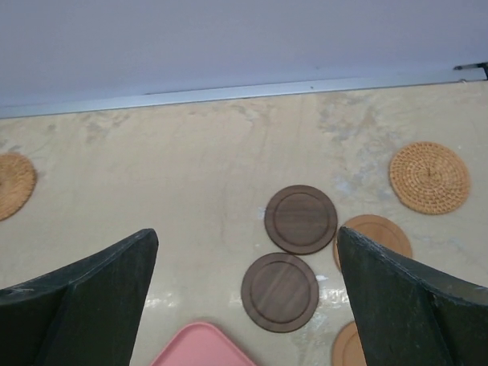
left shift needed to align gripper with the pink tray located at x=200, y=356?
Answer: Yes
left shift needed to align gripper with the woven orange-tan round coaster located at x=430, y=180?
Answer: No
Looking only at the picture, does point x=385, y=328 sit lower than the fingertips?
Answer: Yes.
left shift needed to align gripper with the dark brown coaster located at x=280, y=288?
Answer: No
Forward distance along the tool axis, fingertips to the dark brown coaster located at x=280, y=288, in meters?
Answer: Close to 0.072 meters.
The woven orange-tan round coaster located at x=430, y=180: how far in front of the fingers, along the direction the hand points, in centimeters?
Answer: 19.0 centimeters forward.
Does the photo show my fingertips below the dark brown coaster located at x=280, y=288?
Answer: No.
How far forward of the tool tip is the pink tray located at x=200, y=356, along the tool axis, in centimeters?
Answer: About 0.6 centimeters.
